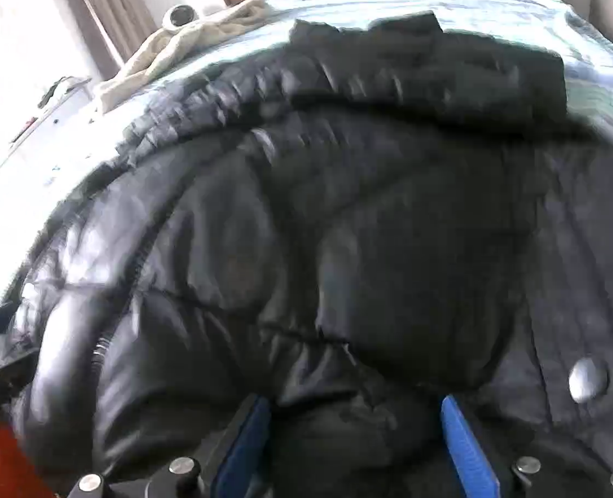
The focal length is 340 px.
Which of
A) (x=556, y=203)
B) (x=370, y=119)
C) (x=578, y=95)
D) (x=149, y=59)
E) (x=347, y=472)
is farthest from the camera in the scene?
(x=149, y=59)

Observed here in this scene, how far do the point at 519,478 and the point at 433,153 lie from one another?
0.147m

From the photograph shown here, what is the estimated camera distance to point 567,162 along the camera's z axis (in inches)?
5.52

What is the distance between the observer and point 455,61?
20.5 cm

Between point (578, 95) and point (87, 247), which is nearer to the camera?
point (87, 247)

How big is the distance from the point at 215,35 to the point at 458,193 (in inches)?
35.31

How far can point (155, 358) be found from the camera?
4.37 inches

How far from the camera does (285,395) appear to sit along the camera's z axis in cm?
10.3

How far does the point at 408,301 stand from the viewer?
0.115 metres

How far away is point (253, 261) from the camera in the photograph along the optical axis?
132mm

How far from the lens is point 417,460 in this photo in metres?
0.083

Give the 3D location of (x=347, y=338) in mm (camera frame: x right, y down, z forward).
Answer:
(14, 30, 110)

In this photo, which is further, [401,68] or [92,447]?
[401,68]

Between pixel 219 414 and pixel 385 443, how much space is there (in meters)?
0.057

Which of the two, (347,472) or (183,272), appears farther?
(183,272)

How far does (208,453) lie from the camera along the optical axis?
0.073m

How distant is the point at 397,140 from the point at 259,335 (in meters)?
0.118

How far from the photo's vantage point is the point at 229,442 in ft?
0.252

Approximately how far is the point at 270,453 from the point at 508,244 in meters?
0.124

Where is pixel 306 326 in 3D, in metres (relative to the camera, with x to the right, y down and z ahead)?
(0.000, 0.027, 0.115)

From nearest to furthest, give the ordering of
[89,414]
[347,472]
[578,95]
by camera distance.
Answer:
[347,472]
[89,414]
[578,95]

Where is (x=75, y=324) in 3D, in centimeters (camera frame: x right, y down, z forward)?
(-11.3, 3.0, 13.2)

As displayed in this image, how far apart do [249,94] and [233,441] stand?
226mm
